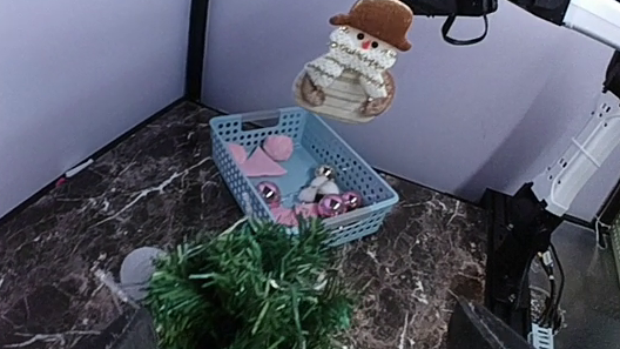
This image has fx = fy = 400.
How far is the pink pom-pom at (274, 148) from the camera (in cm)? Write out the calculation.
Physical span ≈ 5.5 cm
Edges: (263, 148), (292, 148)
Span in the image = 292 - 263 = 29 px
Distance = focal length · physical span / span in the image = 400 · 5.5 / 29 = 75.9 cm
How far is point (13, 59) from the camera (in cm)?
48.3
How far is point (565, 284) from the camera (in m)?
0.56
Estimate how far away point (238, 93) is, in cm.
95.3
